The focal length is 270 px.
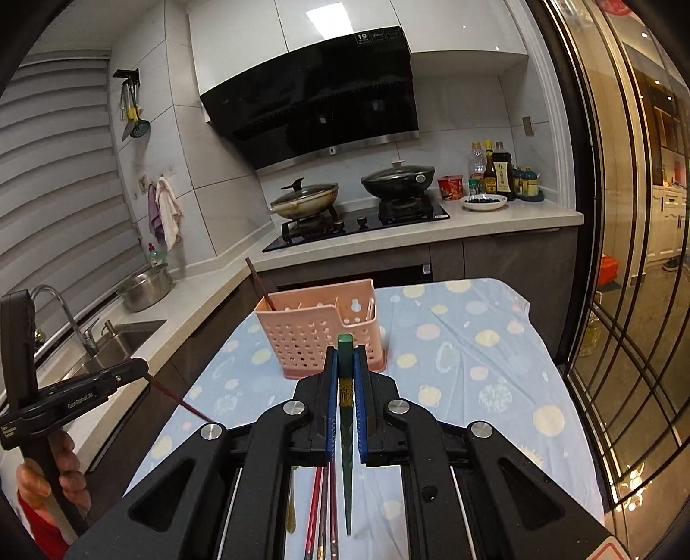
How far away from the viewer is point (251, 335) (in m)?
0.619

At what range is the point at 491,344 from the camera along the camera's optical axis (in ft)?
1.344

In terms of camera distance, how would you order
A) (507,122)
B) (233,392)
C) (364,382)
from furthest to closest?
1. (507,122)
2. (233,392)
3. (364,382)

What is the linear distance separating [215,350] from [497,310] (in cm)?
79.1

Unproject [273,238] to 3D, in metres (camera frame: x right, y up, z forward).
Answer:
(-0.361, 0.253, 1.274)

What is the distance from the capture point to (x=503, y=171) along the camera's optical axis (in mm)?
923

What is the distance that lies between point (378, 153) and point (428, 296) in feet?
3.201

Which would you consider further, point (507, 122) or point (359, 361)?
point (507, 122)

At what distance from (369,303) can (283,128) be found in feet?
3.628

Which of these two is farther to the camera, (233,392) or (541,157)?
(541,157)

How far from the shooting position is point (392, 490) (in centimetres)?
24.1

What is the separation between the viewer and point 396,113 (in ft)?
3.362

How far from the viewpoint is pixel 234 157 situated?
1161 mm

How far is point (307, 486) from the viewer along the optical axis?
266mm

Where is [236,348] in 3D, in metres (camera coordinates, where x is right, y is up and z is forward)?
(-0.258, -0.138, 0.581)

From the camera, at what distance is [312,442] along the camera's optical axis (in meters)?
0.067

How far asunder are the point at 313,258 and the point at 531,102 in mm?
1179
